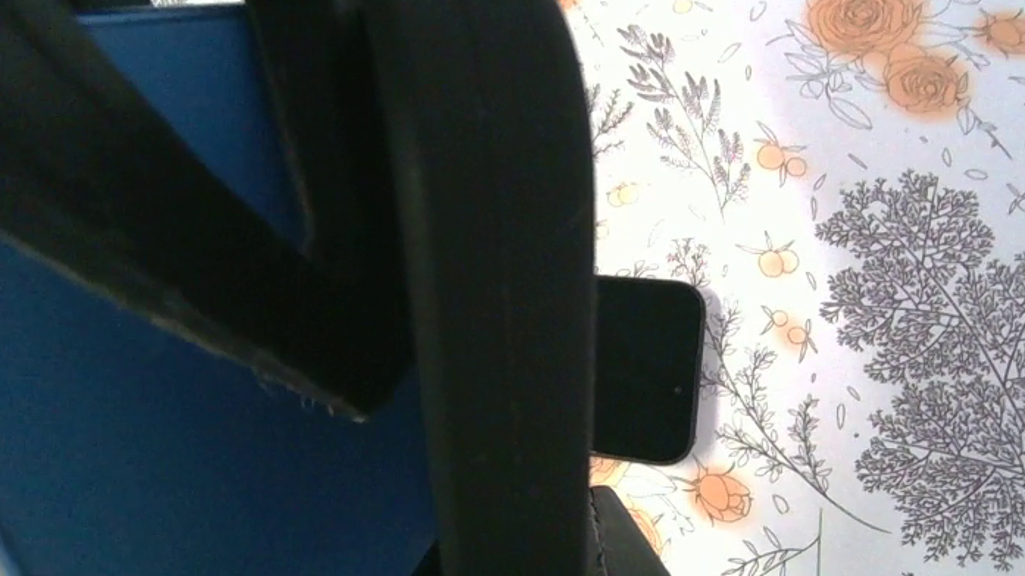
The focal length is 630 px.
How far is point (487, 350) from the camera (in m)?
0.038
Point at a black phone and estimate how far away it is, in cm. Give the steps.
Location: (650, 310)
Edges: (645, 461), (652, 279)
Size in pixels = sqrt((652 - 645)^2 + (461 - 279)^2) = 182 px
Real size ≈ 7.0 cm
Depth = focal length * real size / size in pixels = 630 * 7.0 / 182 = 24.2 cm
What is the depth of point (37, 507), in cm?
6.3
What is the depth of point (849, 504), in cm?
22.0
